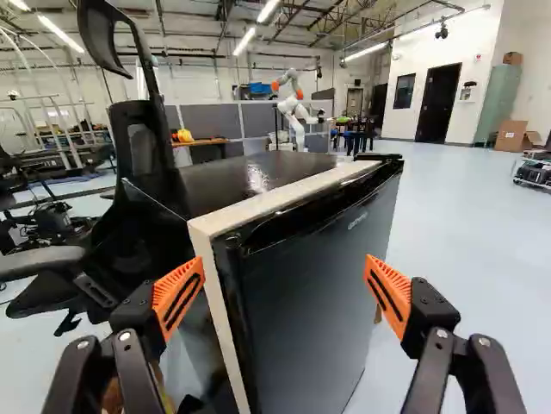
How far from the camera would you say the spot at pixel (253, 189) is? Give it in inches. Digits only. 11.6
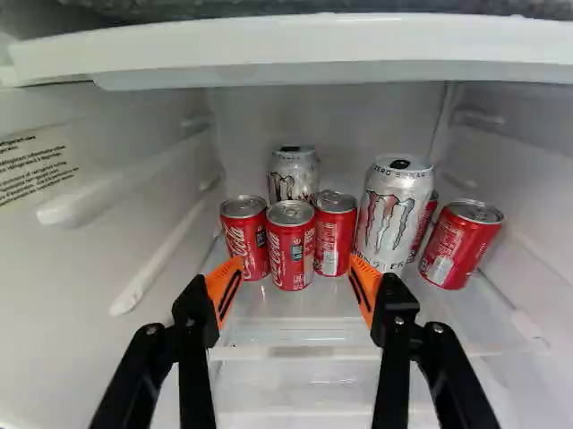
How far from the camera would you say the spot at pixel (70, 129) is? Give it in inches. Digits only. 5.1
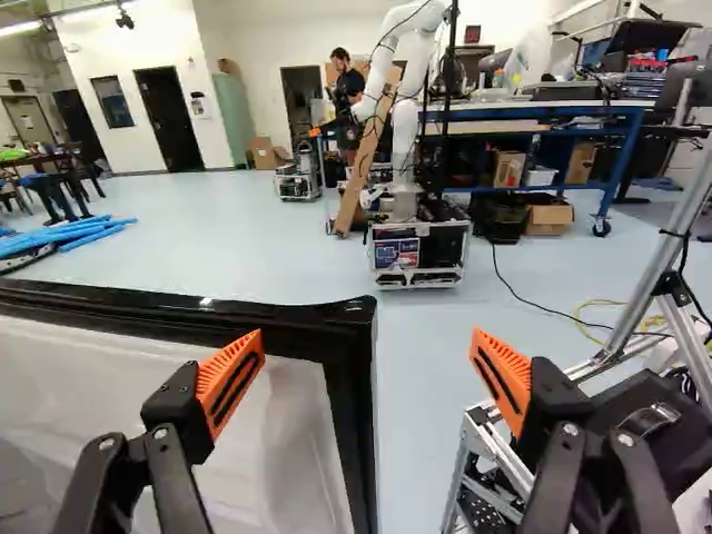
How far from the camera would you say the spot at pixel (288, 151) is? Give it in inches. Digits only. 255.6
